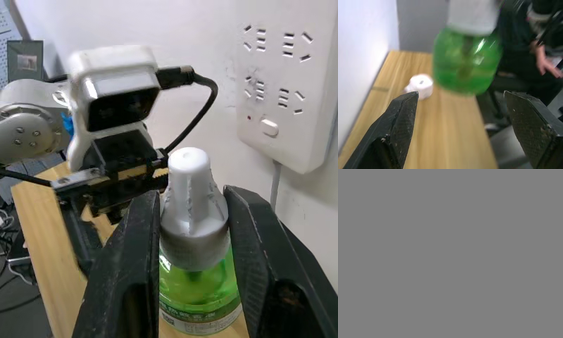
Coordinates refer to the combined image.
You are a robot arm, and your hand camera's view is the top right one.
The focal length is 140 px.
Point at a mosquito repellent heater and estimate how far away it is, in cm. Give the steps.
Position in the image: (422, 85)
Opposite edges: (409, 80), (432, 91)
Size in pixels = sqrt((432 - 409)^2 + (91 - 80)^2) = 25 px
True size: about 6.8 cm
Depth = focal length * true size / size in pixels = 140 * 6.8 / 25 = 38.1 cm
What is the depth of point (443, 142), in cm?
29.5
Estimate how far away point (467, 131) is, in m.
0.33
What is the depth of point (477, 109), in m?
0.38
